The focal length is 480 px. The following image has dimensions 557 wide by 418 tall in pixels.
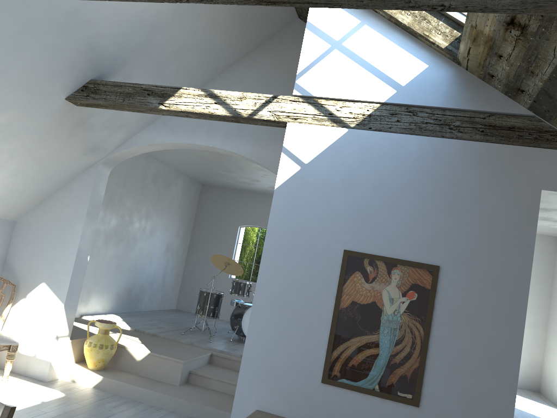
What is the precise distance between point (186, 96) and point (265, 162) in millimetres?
1358

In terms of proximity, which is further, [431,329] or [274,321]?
[274,321]

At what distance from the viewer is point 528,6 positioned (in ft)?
6.62

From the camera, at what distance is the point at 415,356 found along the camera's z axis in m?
3.60

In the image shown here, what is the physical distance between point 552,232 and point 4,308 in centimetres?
903

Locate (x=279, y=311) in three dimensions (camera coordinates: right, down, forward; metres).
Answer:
(0.01, 0.83, 3.92)

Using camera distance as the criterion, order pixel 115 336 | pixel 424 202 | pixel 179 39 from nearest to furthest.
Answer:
pixel 424 202, pixel 179 39, pixel 115 336

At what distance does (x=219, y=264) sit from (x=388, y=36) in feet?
17.4

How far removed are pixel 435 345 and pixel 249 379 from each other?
1.48m

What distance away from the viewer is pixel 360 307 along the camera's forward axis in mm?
3759

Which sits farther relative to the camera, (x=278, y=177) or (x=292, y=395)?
(x=278, y=177)

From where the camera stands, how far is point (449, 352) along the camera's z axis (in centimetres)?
355

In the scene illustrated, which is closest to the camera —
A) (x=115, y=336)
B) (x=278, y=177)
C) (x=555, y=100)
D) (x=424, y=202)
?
(x=555, y=100)

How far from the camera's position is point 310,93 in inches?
164

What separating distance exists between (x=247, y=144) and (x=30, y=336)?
3565 mm

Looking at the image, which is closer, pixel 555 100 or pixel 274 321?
pixel 555 100

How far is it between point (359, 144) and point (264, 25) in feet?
7.67

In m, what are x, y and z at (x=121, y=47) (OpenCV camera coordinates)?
(-1.51, -1.56, 4.65)

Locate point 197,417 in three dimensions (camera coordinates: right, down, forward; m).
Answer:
(-0.92, 2.38, 5.50)

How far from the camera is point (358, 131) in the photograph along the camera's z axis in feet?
13.1

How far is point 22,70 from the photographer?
14.0 ft

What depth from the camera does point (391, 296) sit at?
3714 millimetres

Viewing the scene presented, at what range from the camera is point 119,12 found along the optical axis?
4.28 m
